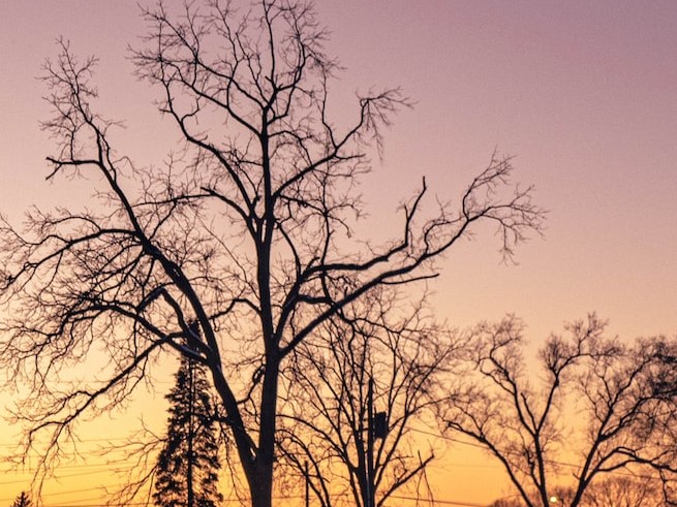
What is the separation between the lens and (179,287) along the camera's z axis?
36106 mm

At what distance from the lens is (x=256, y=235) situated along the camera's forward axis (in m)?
36.9

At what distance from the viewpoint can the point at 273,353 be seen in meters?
36.4

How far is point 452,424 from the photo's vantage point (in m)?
65.9

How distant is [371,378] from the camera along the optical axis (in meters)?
71.8

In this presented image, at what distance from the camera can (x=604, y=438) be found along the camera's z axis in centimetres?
7645

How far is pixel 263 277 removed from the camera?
36.7 metres

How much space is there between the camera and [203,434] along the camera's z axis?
255ft

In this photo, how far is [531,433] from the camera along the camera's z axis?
77151 millimetres
